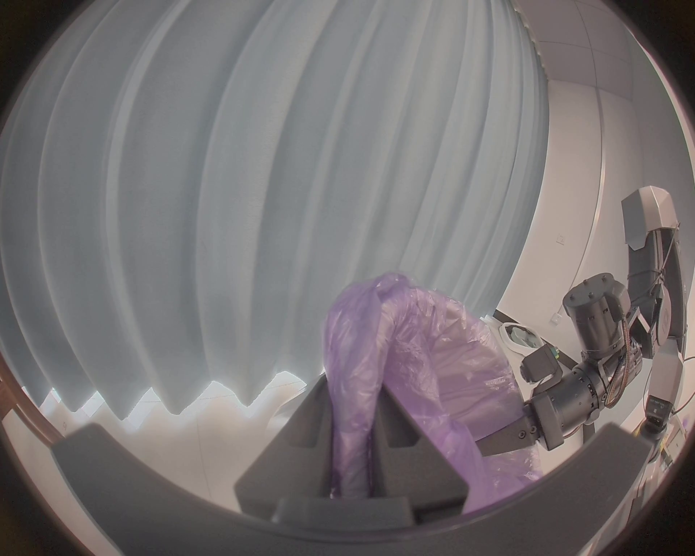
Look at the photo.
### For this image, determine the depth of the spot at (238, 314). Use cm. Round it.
31

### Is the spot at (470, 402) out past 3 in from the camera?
yes

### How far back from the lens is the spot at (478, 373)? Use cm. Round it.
14

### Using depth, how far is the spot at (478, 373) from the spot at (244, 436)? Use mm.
555

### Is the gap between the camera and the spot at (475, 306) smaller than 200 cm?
yes

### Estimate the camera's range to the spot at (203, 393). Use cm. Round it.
41

